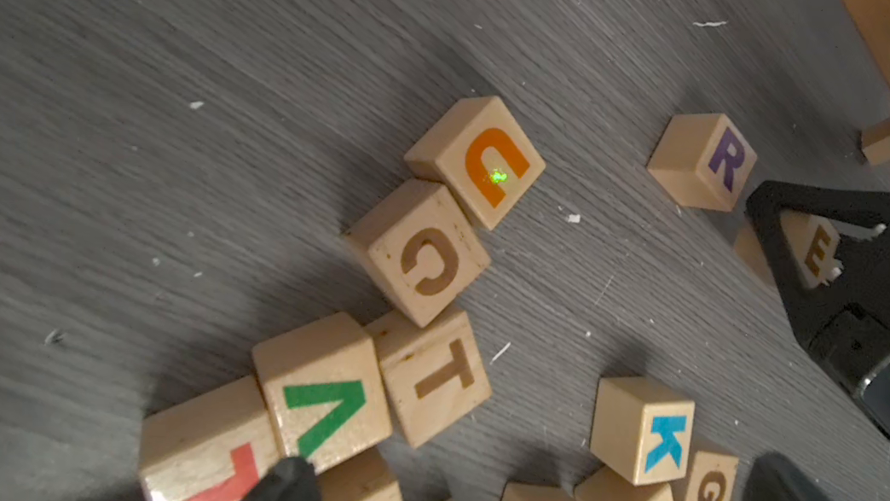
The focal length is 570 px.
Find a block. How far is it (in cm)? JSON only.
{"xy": [418, 247], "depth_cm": 16.7}
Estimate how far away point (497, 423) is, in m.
0.22
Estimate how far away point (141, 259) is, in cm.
15.6
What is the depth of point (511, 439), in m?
0.22
